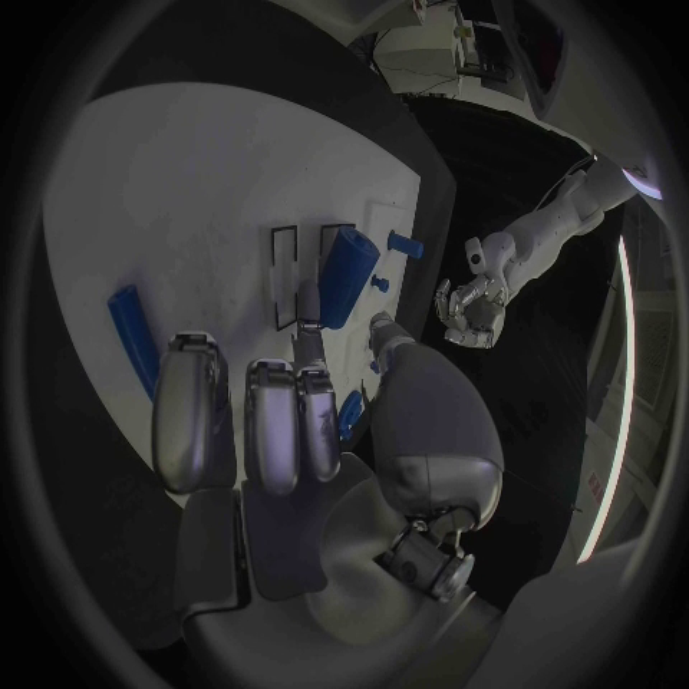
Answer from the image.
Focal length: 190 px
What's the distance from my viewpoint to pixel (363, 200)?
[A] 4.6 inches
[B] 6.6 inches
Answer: [B] 6.6 inches
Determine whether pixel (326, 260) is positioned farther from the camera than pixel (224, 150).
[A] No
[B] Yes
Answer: [B] Yes
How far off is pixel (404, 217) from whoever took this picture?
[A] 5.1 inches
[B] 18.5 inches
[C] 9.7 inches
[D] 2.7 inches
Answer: [C] 9.7 inches
